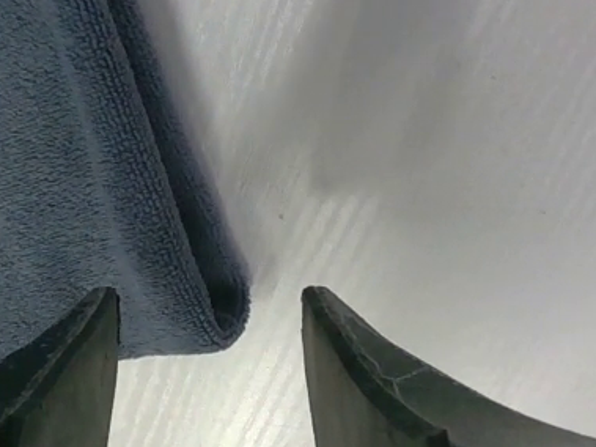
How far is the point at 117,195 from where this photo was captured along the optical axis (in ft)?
0.558

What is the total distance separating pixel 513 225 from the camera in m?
0.173

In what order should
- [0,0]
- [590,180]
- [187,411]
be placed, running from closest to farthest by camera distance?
[0,0]
[590,180]
[187,411]

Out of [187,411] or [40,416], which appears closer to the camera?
[40,416]

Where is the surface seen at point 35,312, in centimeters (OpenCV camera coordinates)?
(-7.7, 2.6, 19.1)

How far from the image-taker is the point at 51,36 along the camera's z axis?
150 mm

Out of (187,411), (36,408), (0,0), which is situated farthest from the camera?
(187,411)

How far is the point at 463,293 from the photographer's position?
184 mm

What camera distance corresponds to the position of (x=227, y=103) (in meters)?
0.161

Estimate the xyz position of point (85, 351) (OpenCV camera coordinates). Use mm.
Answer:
(-35, 21, 107)

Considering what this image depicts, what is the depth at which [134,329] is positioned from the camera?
0.191 meters

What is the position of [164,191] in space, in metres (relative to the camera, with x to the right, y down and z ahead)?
(-0.034, -0.008, 0.167)

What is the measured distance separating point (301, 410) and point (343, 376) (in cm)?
11.3

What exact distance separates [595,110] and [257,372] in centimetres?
11.3

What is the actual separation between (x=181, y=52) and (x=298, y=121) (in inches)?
1.25

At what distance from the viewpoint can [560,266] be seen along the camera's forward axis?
0.584 feet

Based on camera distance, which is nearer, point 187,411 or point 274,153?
point 274,153

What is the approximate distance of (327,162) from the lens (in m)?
0.167

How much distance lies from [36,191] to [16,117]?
0.069 ft

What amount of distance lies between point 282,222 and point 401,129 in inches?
1.51

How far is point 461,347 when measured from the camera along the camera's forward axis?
0.633ft

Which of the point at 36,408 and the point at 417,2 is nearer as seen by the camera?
the point at 36,408
